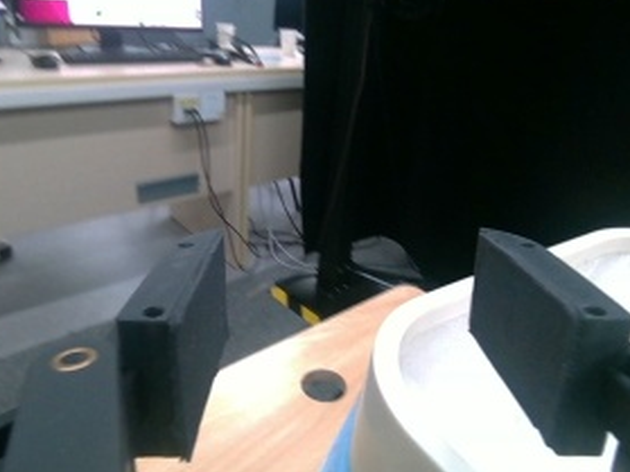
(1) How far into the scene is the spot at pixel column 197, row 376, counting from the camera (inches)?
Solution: 3.2
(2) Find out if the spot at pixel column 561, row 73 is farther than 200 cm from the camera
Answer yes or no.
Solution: no
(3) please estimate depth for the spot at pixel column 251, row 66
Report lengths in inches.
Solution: 62.6
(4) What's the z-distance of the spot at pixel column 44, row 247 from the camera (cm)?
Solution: 182.0
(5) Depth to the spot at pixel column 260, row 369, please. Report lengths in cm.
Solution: 54.4
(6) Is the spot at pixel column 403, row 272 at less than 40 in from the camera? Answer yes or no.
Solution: no
